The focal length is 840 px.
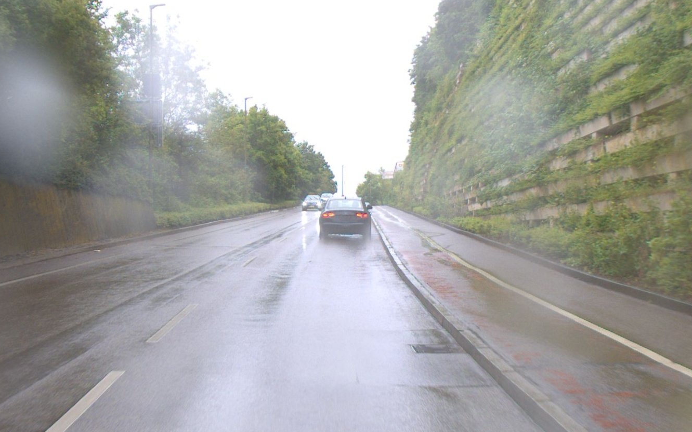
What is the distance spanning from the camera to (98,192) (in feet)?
79.4

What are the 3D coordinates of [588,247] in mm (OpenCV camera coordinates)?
(4149, 521, 14554)

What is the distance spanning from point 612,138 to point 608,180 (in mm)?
1049

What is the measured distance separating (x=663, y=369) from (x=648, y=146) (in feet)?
27.8

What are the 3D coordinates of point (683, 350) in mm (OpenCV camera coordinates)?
(2978, 1133, 7561)

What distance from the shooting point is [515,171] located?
27.3 metres

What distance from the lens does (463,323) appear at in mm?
9355

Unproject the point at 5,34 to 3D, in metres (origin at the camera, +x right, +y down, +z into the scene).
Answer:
(-5.37, -2.74, 13.01)

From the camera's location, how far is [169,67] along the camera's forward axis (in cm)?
4026

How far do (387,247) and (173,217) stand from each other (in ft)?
39.6

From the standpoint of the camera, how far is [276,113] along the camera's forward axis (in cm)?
7143

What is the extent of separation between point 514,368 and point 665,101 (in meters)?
9.40

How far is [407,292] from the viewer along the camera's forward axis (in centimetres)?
1311

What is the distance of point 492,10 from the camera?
1894 inches

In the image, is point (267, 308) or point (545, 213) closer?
point (267, 308)

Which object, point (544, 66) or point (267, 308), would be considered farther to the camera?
point (544, 66)

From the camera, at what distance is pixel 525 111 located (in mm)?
24884

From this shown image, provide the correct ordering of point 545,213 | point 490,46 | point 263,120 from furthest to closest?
point 263,120 > point 490,46 > point 545,213

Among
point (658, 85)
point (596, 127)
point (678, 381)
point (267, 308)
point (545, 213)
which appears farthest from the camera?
point (545, 213)

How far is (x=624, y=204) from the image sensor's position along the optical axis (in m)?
15.5

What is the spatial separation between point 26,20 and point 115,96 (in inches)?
540

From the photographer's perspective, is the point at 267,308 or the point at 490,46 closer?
the point at 267,308

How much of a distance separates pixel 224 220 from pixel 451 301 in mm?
31142
